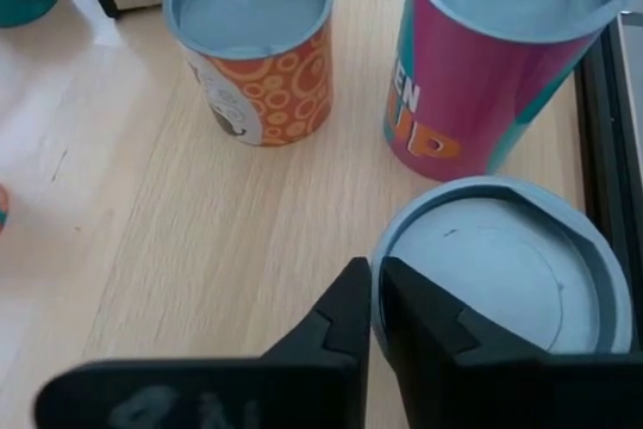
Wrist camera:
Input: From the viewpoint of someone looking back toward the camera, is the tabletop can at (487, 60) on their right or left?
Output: left
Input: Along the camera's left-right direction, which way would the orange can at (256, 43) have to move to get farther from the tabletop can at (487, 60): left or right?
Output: left
